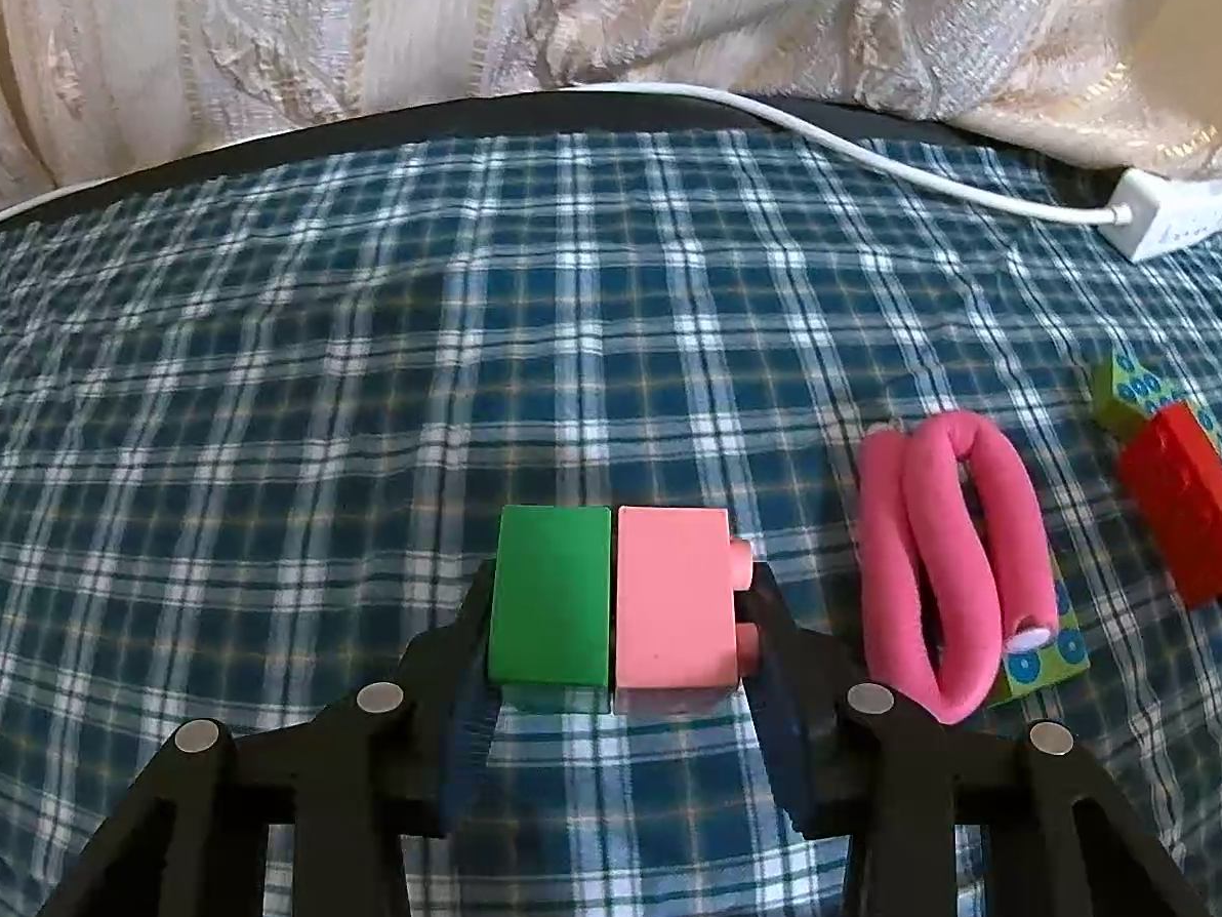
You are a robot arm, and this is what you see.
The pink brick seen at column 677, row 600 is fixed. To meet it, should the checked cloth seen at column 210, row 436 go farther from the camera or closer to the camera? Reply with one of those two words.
Closer
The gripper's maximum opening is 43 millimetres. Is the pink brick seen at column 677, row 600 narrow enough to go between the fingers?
Yes
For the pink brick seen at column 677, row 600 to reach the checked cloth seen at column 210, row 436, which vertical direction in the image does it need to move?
Up
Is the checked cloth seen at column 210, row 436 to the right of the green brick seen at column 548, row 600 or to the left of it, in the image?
Left
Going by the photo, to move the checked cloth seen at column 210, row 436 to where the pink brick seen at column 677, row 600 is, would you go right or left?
Right
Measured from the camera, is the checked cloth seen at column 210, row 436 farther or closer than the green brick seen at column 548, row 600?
Farther
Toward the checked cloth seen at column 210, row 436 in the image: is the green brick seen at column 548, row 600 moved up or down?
Up
